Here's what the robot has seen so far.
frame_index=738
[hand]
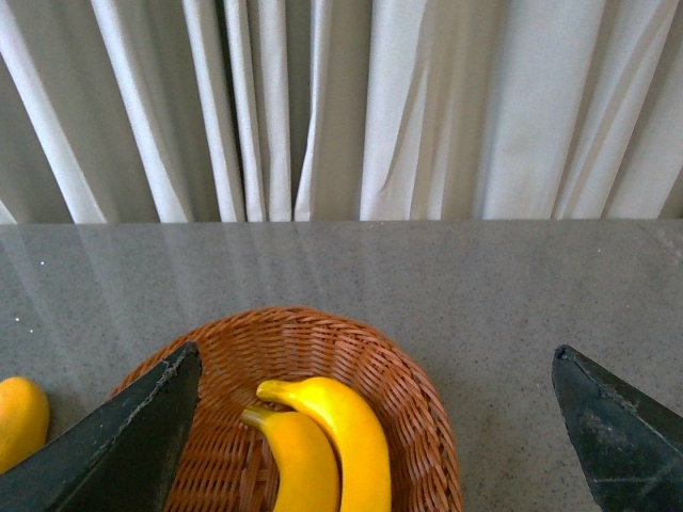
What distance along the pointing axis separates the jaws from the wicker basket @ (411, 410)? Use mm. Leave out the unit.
131

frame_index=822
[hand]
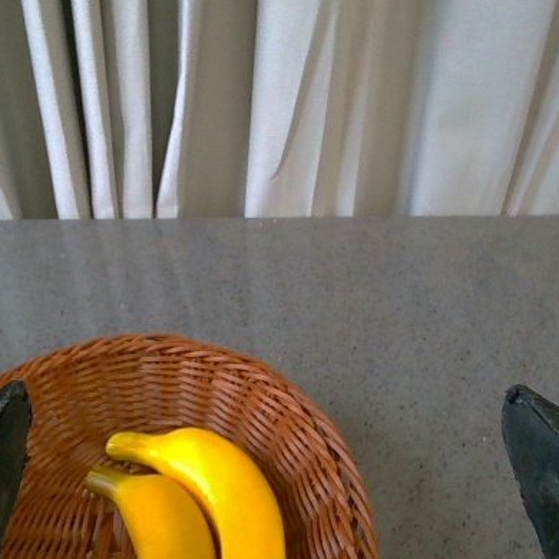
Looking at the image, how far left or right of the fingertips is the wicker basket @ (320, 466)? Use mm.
right: 44

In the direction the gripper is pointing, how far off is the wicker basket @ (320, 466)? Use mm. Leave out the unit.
130

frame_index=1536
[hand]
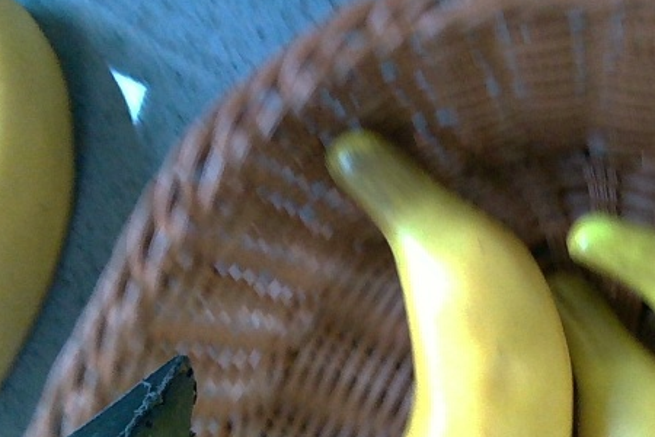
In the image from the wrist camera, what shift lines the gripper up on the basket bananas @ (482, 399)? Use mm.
right: 13, down: 25

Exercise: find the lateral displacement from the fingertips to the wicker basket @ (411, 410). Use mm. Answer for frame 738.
right: 41

